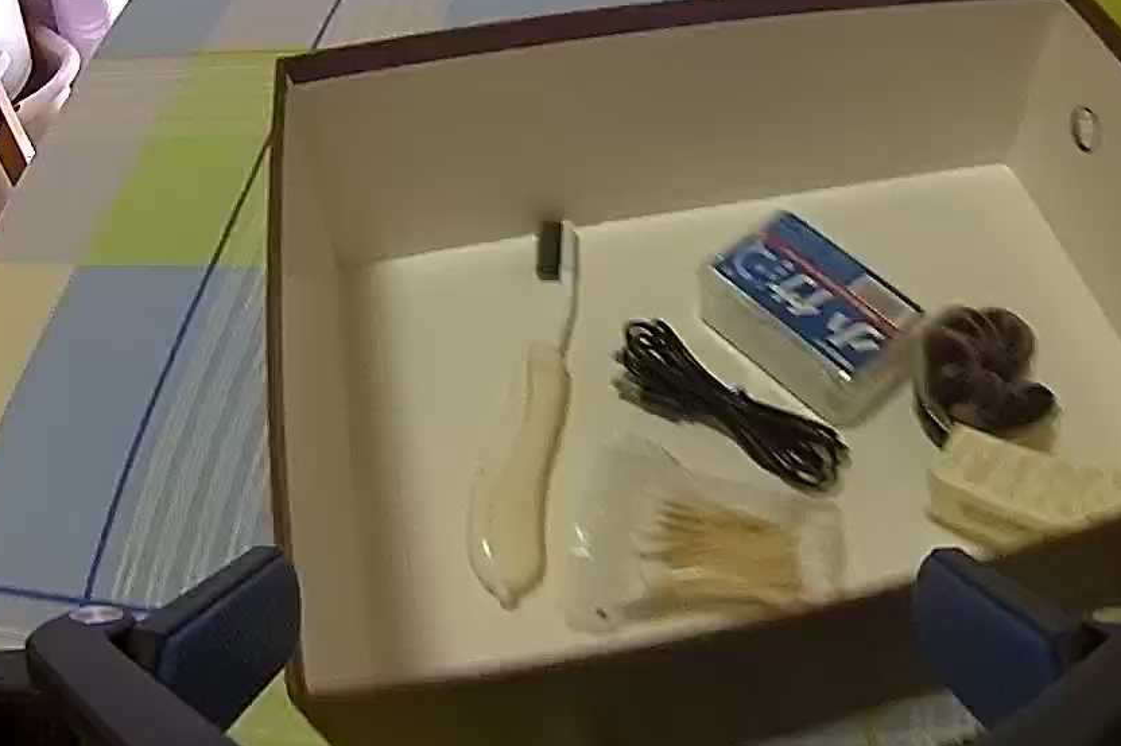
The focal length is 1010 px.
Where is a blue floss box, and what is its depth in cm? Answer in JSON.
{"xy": [790, 298], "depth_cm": 38.5}
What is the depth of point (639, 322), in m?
0.384
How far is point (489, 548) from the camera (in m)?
0.345
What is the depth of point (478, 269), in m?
0.432
